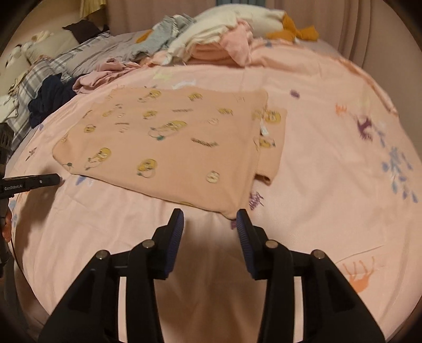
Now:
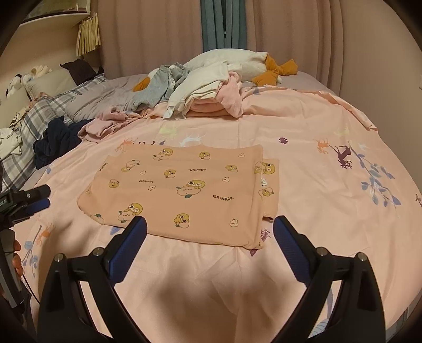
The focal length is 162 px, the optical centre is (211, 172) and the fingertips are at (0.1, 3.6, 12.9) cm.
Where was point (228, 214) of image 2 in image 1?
[206, 164]
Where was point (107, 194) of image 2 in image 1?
[81, 140]
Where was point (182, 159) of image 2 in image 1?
[168, 101]
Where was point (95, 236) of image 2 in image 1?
[63, 188]
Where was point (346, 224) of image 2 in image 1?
[364, 208]
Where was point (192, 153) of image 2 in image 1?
[182, 95]
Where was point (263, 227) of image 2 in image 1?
[255, 189]
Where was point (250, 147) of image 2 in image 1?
[252, 92]
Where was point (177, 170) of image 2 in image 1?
[159, 111]
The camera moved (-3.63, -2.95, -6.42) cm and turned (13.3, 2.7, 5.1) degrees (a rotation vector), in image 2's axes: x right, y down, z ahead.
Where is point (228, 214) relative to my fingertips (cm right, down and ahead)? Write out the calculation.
In image 1: (206, 164)
Lens distortion: small
Without the rotation = (206, 164) rotated by (-13.3, -2.7, -5.1) degrees = (199, 203)
Parallax in x = 199 - 228 = -29 px
Pixels from centre = 199 - 211 = -12 px
Depth = (focal length * move right - pixels from centre * move ahead) / parallax = (162 * (-3.63) - (-12) * (-6.42)) / (-29) = (-588.06 - 77.04) / (-29) = -665.1 / (-29) = 22.9 cm
Right of the camera = (x - centre x) * depth / focal length = (228 - 211) * 22.9 / 162 = 2.4 cm
Down from the camera = (y - centre y) * depth / focal length = (214 - 172) * 22.9 / 162 = 5.9 cm
From the fingertips = (right, down, depth) - fingertips = (2.4, 5.9, 22.9) - (0.1, 3.6, 12.9) = (2.3, 2.3, 10.0) cm
Between the fingers? no
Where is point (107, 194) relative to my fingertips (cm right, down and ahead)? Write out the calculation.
In image 1: (81, 140)
Lens distortion: too large to triangulate
Estimated depth ≈ 27.5 cm
Right of the camera ≈ -20.9 cm
Down from the camera ≈ 4.3 cm
From the fingertips = (right, down, depth) - fingertips = (-20.9, 4.3, 27.5) - (0.1, 3.6, 12.9) = (-21.0, 0.7, 14.6) cm
Between the fingers? no
